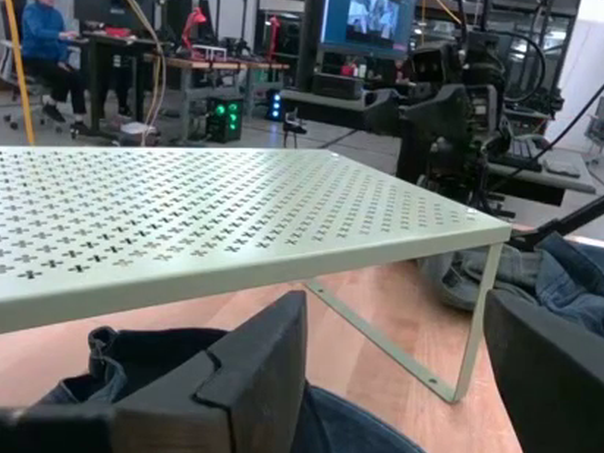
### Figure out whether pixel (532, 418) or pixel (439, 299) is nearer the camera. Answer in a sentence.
When pixel (439, 299) and pixel (532, 418) are compared by distance to the camera, the closer is pixel (532, 418).

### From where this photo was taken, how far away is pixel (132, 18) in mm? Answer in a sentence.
The z-distance from the camera to pixel (132, 18) is 4505 mm.

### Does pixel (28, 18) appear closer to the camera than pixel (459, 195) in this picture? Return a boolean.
false

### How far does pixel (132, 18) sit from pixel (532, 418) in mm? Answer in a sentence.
The direct distance between pixel (532, 418) and pixel (132, 18) works out to 5088 mm.

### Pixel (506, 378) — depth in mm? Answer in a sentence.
Looking through the camera, pixel (506, 378) is about 91 mm away.

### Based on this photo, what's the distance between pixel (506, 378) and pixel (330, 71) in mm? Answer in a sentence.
Pixel (506, 378) and pixel (330, 71) are 1264 mm apart.

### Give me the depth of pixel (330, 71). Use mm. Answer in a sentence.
From the look of it, pixel (330, 71) is 1272 mm from the camera.

